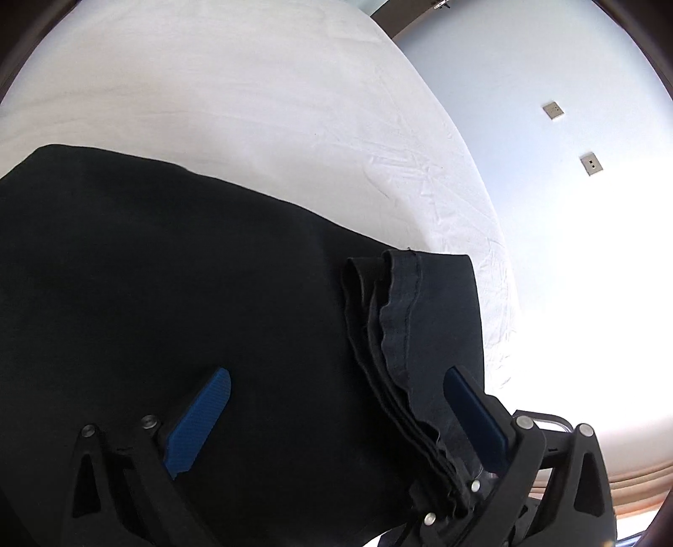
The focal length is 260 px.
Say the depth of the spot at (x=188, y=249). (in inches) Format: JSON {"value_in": 3.8}
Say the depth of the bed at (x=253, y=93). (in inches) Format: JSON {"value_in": 5.8}
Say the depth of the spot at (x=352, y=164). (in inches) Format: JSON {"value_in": 6.8}
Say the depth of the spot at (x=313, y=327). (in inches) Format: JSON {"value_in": 4.7}
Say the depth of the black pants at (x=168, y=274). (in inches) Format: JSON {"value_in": 3.6}
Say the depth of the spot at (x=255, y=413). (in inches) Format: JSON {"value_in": 3.8}
